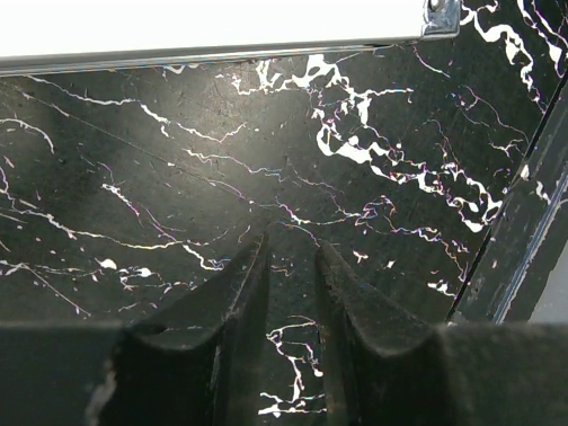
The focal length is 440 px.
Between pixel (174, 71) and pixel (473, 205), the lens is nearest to pixel (174, 71).
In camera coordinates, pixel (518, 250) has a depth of 44.5 centimeters.
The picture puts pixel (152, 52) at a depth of 10.1 centimeters.
